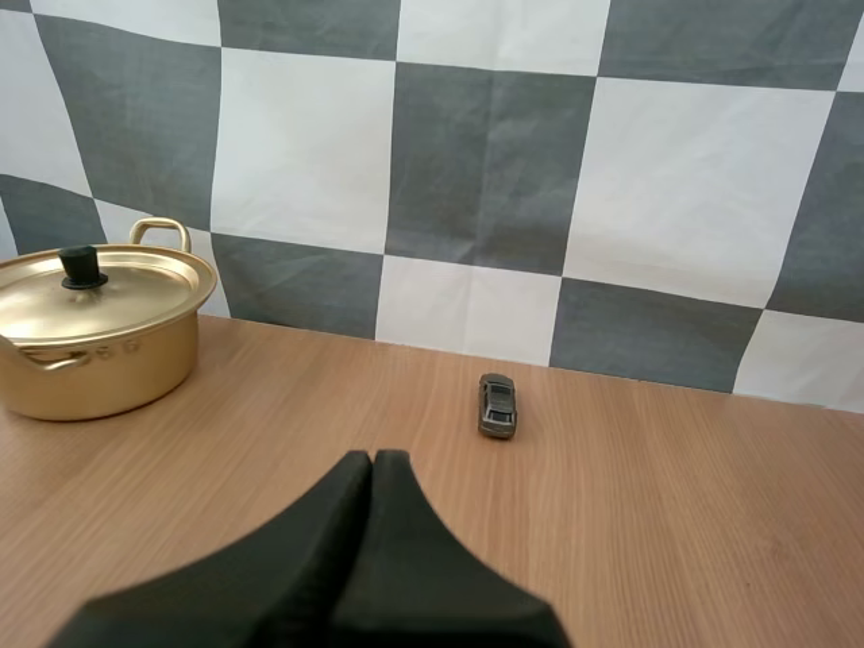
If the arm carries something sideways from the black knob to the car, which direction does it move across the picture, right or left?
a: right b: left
a: right
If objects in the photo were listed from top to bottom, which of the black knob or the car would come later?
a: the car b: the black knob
a: the car
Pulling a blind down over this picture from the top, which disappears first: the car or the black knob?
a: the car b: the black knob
b: the black knob
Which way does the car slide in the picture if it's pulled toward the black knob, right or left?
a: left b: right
a: left
